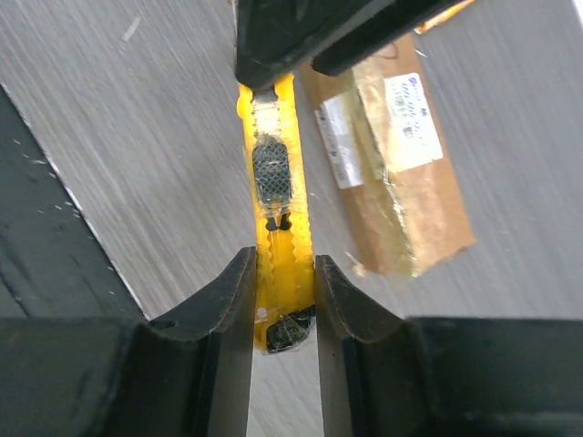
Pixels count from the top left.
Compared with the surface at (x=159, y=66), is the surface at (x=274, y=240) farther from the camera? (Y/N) N
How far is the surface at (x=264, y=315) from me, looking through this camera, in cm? 13.5
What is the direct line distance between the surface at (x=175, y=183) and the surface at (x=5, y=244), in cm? 11.9
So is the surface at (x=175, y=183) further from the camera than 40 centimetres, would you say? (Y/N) N
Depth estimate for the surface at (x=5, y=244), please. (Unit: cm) 23.7
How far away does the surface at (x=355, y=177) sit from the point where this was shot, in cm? 29.7
